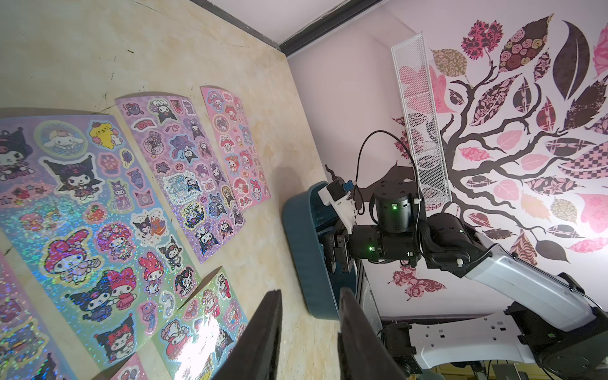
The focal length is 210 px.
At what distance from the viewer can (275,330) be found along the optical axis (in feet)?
0.27

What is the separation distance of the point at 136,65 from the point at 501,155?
0.83m

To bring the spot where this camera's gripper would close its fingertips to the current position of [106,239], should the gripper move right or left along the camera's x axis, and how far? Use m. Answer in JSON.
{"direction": "left", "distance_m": 0.150}

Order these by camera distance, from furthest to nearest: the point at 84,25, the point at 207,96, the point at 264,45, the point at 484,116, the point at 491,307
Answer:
the point at 491,307 → the point at 484,116 → the point at 264,45 → the point at 207,96 → the point at 84,25

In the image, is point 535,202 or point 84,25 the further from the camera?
point 535,202

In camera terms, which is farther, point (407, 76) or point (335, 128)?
point (335, 128)

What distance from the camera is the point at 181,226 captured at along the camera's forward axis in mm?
218

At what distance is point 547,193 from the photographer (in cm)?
59.7

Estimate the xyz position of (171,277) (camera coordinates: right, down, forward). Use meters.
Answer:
(-0.124, 0.082, 0.195)

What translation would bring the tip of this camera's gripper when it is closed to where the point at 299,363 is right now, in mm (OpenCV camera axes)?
(-11, 218, 241)

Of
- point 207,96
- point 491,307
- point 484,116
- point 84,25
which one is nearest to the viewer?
point 84,25

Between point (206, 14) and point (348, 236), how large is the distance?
0.42 metres

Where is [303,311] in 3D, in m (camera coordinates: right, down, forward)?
(-0.004, 0.218, 0.384)

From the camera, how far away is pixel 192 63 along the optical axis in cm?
28.9

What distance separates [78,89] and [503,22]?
0.82m

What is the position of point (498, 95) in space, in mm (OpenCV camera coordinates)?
(518, -218, 570)

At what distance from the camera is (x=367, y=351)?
61 mm

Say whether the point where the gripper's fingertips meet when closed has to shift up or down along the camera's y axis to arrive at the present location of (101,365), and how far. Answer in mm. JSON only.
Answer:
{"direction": "down", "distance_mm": 65}

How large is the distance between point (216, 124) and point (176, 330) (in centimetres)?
23.1

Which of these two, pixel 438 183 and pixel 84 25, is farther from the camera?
pixel 438 183

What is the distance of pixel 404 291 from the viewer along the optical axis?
2.672 feet

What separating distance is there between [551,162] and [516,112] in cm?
16.2

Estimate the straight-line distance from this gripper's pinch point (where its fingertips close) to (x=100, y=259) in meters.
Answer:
0.16

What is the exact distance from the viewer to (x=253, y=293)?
285 mm

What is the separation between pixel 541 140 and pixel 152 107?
86.5 cm

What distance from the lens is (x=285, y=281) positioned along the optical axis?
1.170 feet

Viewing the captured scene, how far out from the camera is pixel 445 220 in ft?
1.17
